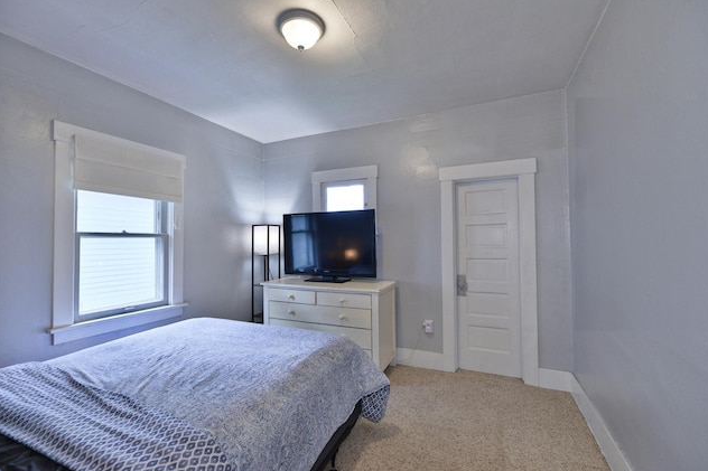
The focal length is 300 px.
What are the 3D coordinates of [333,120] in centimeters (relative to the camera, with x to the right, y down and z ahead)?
(-23, -126, 325)

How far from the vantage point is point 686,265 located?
1.03 metres

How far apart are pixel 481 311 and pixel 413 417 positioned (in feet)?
4.22

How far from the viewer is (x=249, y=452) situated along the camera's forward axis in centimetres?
98

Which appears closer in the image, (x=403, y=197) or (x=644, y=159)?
(x=644, y=159)

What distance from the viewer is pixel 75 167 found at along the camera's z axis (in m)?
2.16

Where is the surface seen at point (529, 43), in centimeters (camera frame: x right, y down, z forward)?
(118, -129, 200)

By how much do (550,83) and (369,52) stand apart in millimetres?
1613

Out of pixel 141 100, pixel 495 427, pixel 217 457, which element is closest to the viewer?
pixel 217 457

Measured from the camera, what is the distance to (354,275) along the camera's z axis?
10.2 feet

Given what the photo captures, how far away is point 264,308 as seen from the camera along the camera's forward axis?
3.21 metres

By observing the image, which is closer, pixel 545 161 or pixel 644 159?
pixel 644 159

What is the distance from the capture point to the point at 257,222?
3918 millimetres

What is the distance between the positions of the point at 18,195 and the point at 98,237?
0.53 metres

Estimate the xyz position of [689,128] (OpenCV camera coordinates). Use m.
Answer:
(1.14, -0.37, 1.01)

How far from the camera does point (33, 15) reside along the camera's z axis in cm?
172

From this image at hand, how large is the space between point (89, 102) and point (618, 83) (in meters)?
3.47

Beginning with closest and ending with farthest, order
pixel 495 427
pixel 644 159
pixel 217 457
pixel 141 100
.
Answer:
pixel 217 457
pixel 644 159
pixel 495 427
pixel 141 100

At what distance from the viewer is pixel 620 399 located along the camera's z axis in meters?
1.59

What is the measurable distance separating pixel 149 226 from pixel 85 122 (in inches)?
36.8

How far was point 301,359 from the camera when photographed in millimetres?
1531

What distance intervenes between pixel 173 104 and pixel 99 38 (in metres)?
0.93

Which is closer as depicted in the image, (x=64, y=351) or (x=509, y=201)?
(x=64, y=351)
